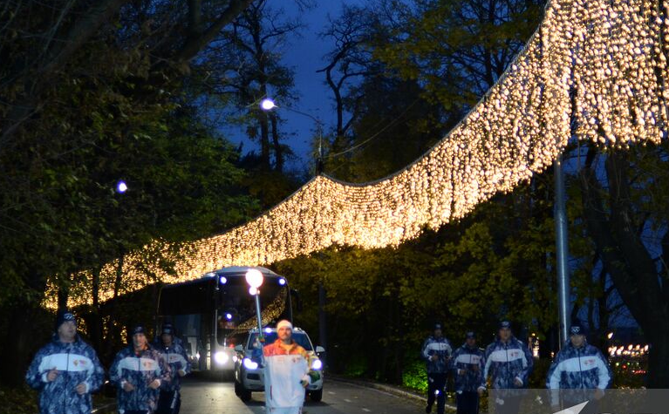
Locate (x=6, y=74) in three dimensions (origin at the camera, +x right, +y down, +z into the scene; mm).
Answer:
(-4142, -1685, 15772)

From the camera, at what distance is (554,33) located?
1774 centimetres

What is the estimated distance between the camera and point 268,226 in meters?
38.6

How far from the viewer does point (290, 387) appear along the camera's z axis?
15514mm

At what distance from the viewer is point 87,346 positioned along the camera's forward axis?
1228 cm

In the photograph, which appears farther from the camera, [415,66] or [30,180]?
[415,66]

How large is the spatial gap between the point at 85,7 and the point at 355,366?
131 feet

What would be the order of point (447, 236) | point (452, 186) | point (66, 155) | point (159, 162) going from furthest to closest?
1. point (447, 236)
2. point (159, 162)
3. point (452, 186)
4. point (66, 155)

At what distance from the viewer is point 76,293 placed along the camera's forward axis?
29.2m

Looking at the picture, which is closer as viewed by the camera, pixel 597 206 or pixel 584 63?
pixel 584 63

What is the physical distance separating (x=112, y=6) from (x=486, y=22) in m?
18.7

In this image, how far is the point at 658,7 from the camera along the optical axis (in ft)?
50.8

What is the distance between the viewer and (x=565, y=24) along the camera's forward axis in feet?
57.3

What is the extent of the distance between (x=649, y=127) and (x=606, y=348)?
18155 millimetres

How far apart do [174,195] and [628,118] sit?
15636mm

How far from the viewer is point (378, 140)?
148 ft

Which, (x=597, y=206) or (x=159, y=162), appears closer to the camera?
(x=597, y=206)

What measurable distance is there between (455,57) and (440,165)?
10906 mm

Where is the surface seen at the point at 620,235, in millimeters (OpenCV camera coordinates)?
(5447, 553, 22718)

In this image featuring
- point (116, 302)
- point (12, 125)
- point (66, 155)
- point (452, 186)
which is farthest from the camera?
point (116, 302)

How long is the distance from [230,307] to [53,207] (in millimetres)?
25191

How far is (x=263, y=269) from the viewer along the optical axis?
45052 mm

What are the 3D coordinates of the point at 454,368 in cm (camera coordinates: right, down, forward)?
(198, 265, 1982)
